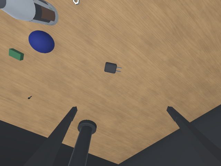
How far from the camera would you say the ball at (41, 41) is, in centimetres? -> 22.2 centimetres
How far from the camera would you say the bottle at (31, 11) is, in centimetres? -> 16.3 centimetres
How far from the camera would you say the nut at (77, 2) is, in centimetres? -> 22.2 centimetres
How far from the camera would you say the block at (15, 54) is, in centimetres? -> 27.6 centimetres
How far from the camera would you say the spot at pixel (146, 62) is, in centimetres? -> 29.4 centimetres
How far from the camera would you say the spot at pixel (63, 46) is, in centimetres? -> 27.5 centimetres
